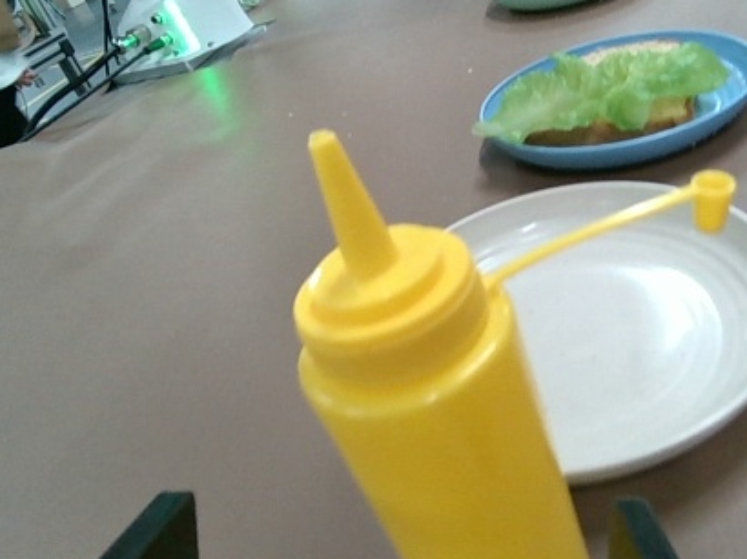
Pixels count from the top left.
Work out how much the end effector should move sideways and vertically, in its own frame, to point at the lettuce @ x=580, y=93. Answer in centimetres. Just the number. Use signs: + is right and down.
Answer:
(+10, -13)
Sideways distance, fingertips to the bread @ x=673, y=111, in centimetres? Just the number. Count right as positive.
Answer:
+15
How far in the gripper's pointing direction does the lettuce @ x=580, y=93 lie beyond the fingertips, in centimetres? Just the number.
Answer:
33
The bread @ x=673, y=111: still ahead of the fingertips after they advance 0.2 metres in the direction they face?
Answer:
yep
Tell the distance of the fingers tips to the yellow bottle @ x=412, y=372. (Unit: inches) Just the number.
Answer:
2
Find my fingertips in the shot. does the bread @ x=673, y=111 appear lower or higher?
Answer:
higher
